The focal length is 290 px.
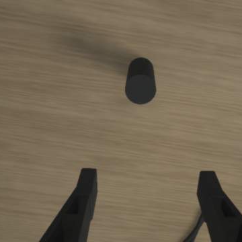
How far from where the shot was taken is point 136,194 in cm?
41.9

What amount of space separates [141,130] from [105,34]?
129mm

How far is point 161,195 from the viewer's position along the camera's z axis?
0.416 metres

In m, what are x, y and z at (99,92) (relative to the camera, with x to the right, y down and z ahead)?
(-0.026, -0.035, 0.355)

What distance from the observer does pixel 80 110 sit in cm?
36.7

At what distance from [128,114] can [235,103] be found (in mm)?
135

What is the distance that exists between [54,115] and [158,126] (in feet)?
0.441

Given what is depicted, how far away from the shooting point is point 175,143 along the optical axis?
1.240 ft

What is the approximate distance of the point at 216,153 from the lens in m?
0.380

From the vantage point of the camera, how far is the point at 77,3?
1.027ft

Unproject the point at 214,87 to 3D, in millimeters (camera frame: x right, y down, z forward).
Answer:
(113, -41, 342)

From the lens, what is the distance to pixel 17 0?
0.316 meters

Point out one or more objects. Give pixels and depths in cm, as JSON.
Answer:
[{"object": "cylinder", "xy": [140, 81], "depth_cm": 27.0}]

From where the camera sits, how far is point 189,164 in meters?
0.391

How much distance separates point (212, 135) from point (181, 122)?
0.046m
